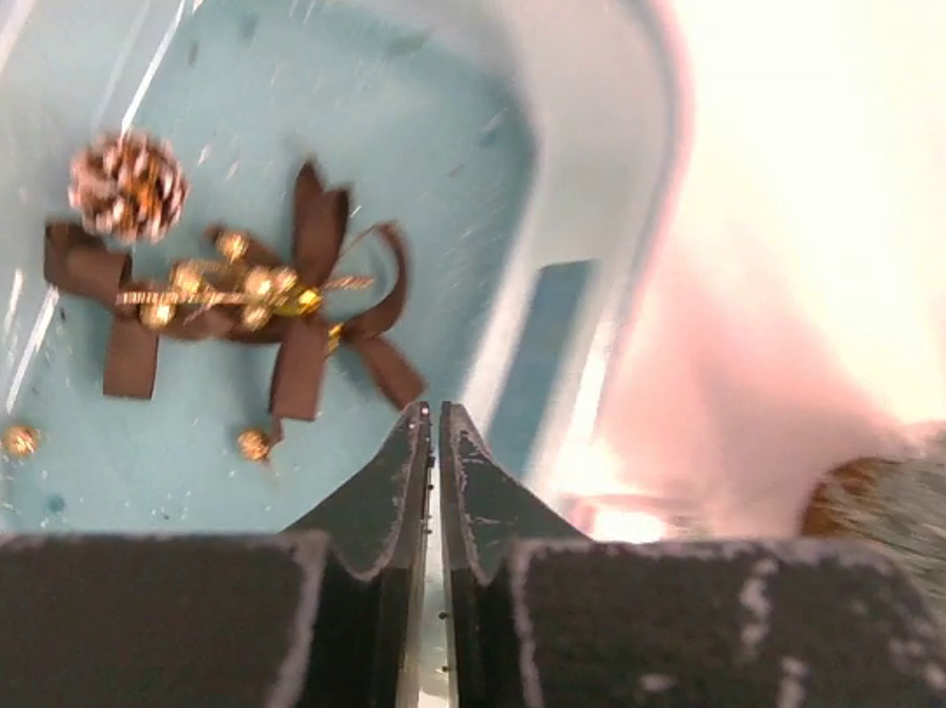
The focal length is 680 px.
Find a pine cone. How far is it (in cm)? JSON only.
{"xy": [128, 190], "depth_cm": 27.4}
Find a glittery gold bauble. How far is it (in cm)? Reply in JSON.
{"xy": [20, 436], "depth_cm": 29.1}
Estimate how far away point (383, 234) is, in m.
0.33
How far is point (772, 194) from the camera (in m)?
0.39
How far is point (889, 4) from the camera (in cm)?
40.4
